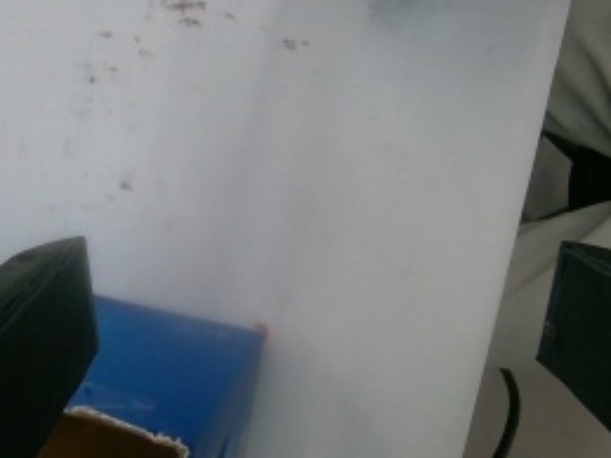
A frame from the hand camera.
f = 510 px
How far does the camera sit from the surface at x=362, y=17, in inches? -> I'd say 12.9 inches.
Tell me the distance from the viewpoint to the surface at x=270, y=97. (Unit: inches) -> I'd estimate 13.2 inches.
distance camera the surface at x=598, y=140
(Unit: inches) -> 20.4 inches or so.
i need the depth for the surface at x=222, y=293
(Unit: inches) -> The depth is 13.5 inches.
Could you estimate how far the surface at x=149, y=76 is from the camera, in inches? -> About 13.4 inches from the camera.
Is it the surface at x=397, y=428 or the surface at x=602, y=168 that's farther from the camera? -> The surface at x=602, y=168 is further away.
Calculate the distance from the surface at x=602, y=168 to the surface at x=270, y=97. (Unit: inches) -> approx 15.5 inches
